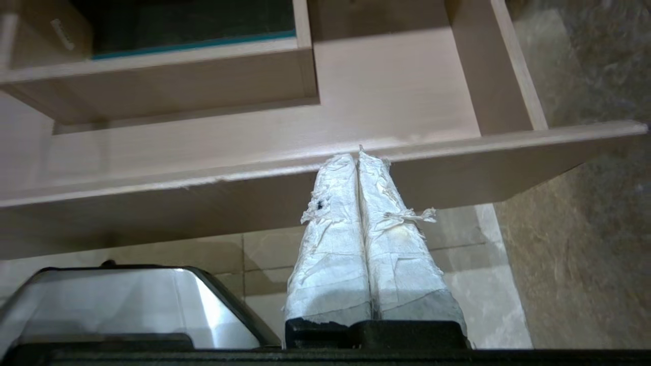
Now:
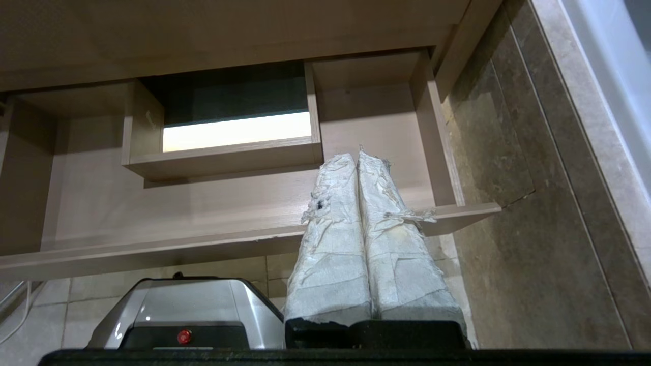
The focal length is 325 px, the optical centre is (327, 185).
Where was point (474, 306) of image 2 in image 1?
[531, 307]
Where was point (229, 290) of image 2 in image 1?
[172, 284]
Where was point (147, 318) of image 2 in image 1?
[44, 329]
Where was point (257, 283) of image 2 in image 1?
[228, 276]
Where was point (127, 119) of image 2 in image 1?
[9, 17]
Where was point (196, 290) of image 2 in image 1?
[122, 285]
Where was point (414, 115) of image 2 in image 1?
[448, 30]
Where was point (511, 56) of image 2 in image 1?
out of view
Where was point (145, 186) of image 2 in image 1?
[55, 131]
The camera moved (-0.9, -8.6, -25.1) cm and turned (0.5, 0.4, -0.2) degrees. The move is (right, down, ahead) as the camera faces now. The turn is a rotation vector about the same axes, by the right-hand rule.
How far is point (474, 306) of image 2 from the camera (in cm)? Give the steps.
Same point in image 1: (531, 307)
Lens distortion: small
Corrected for the turn = (531, 307) rotated by (-0.5, -0.4, 0.2) degrees = (528, 310)
Parallax in x = 528 − 474 = 54 px
Pixels from centre = 528 − 327 = 201 px
Depth = (focal length × move right − pixels from centre × move ahead) ÷ parallax = (325 × (-0.9) − 201 × (-25.1)) ÷ 54 = (-292.5 − (-5045.1)) ÷ 54 = 4752.6 ÷ 54 = 88.0 cm
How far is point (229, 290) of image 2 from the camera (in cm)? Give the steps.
Same point in image 1: (172, 284)
Lens distortion: small
Corrected for the turn = (172, 284) rotated by (-0.5, -0.4, 0.2) degrees = (168, 287)
Parallax in x = 168 − 229 = -61 px
Pixels from centre = 168 − 327 = -159 px
Depth = (focal length × move right − pixels from centre × move ahead) ÷ parallax = (325 × (-0.9) − (-159) × (-25.1)) ÷ (-61) = (-292.5 − 3990.9) ÷ (-61) = -4283.4 ÷ (-61) = 70.2 cm
